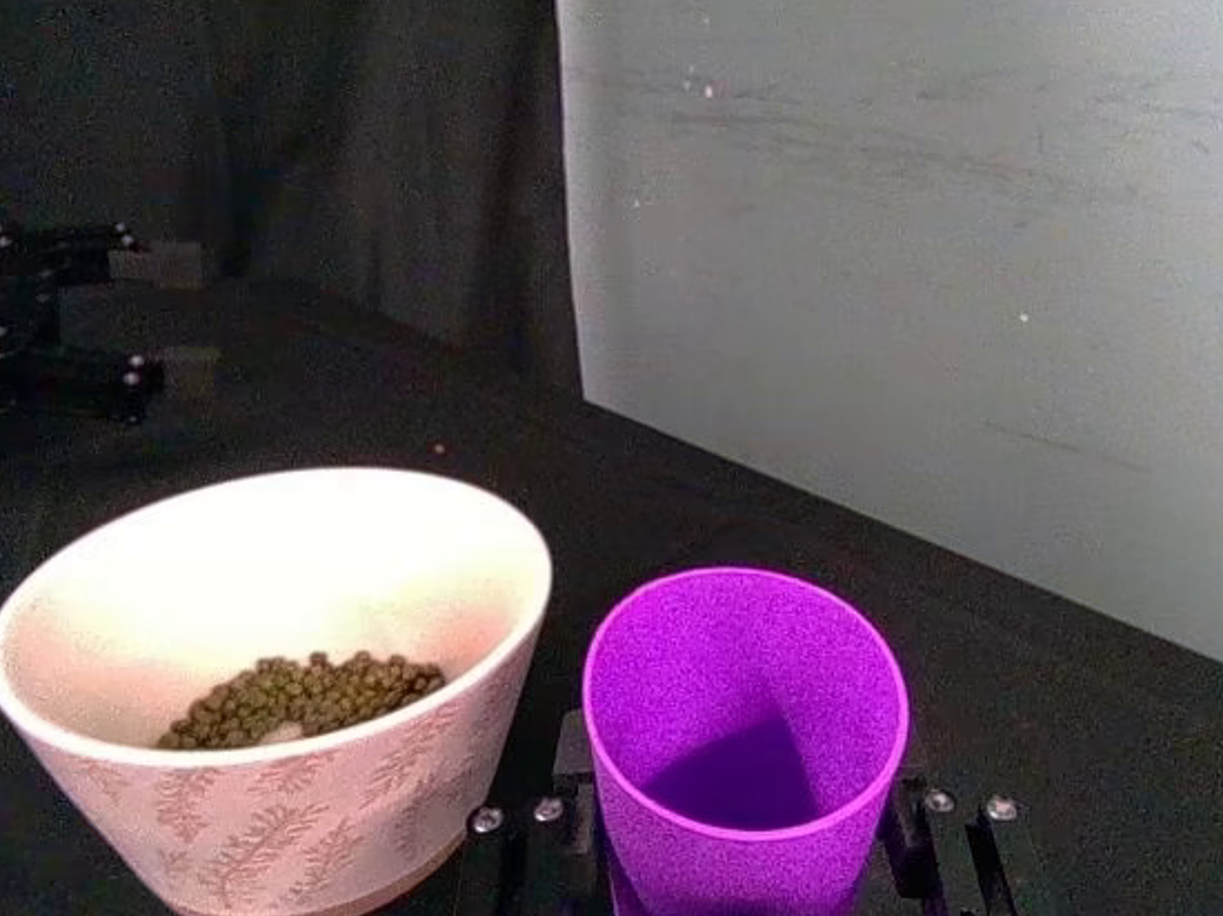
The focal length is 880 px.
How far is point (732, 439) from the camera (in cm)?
90.9
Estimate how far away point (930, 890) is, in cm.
13.3
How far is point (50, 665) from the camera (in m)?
0.218
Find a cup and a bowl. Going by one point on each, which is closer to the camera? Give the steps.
Cup: pixel (743, 739), depth ≈ 16.5 cm
Bowl: pixel (98, 605), depth ≈ 24.1 cm
Comparison: 16.5 < 24.1
Closer to the camera: cup
